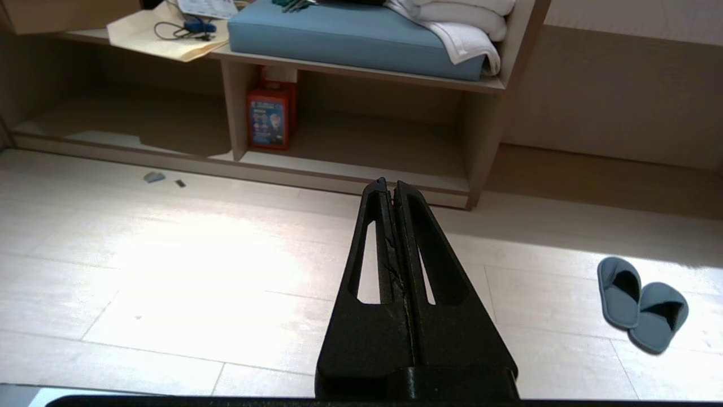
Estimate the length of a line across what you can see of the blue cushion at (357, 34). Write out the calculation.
Physical size ~ 57.8 cm
Endpoints: (230, 19), (443, 45)
Size in the image = sqrt((443 - 230)**2 + (45 - 19)**2) = 215 px
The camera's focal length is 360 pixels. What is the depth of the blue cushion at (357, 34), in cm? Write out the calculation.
Depth = focal length * physical size / size in the image = 360 * 57.8 / 215 = 96.8 cm
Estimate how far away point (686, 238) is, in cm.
124.2
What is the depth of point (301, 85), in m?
1.528
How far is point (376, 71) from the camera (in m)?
1.005
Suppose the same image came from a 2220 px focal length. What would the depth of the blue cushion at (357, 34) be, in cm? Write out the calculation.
Depth = focal length * physical size / size in the image = 2220 * 57.8 / 215 = 596.8 cm
